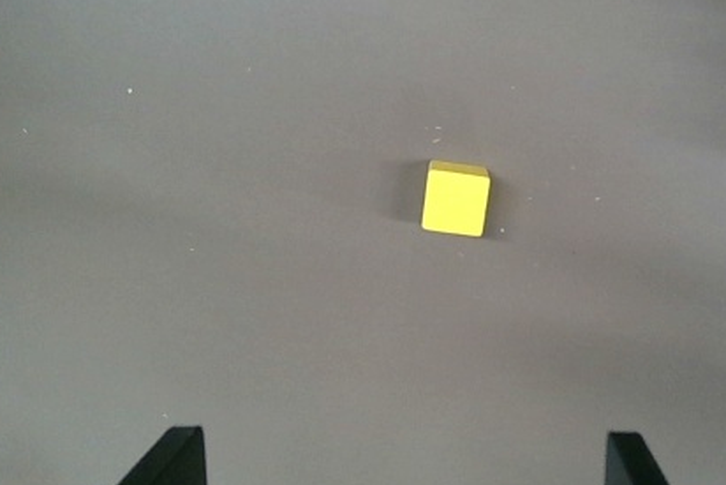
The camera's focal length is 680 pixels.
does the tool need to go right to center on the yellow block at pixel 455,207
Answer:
Yes.
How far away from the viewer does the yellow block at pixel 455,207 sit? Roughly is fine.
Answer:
About 54cm.
